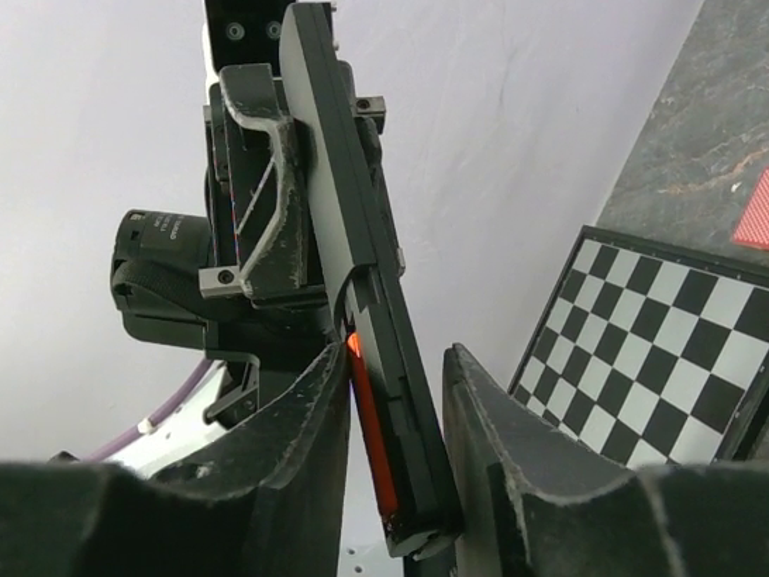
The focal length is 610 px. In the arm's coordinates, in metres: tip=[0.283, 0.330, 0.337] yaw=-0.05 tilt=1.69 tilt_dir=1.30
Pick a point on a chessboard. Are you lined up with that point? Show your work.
Chessboard: at (676, 325)
Going straight down, the gripper lands at: (396, 354)
Error right in the picture ≈ -0.090 m, after correcting for the viewing angle (in raw pixels, the point is right of the landing spot)
Error up in the picture ≈ 0.271 m
Picture right, in the arm's axes = (cos(yaw), sin(yaw)) = (cos(-0.05), sin(-0.05)) = (0.999, -0.050)
Picture up, in the arm's axes = (-sin(yaw), cos(yaw)) = (0.050, 0.999)
Move = error right × picture right + error up × picture up = -0.090 × (0.999, -0.050) + 0.271 × (0.050, 0.999) = (-0.076, 0.275) m
Goal = tip + move = (0.283, 0.330) + (-0.076, 0.275) = (0.207, 0.605) m
Length of the move = √((-0.076)² + 0.275²) = 0.285 m
Lined up (within 0.02 m)? 0.285 ≥ 0.02, so no
